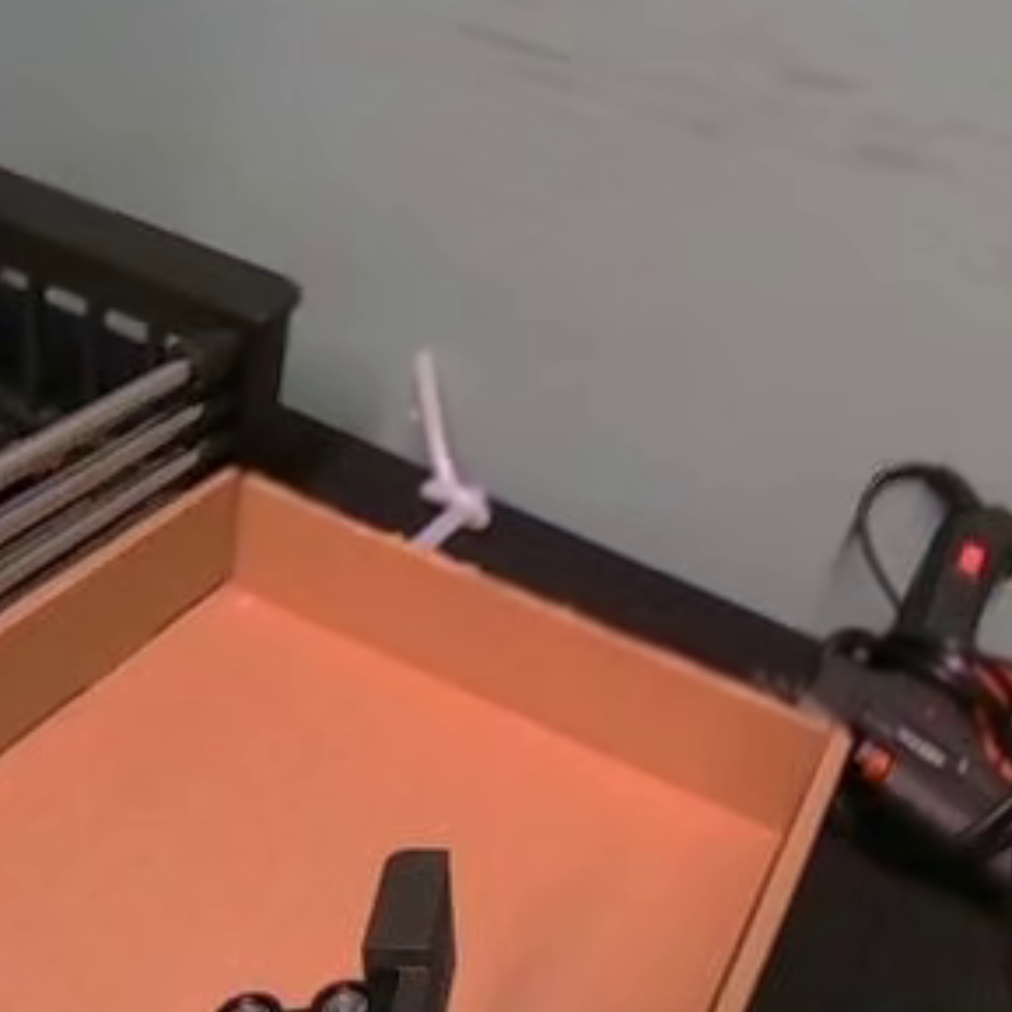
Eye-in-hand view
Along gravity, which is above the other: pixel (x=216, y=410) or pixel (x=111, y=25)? Pixel (x=111, y=25)
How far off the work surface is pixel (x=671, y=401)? 5.9 cm
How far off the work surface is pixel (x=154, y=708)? 0.0 cm
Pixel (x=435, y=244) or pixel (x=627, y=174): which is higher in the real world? Pixel (x=627, y=174)
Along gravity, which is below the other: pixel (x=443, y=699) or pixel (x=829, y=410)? Pixel (x=443, y=699)
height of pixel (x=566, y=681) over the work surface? 1.9 cm
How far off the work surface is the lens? 27.0 cm
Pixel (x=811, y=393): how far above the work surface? 8.1 cm
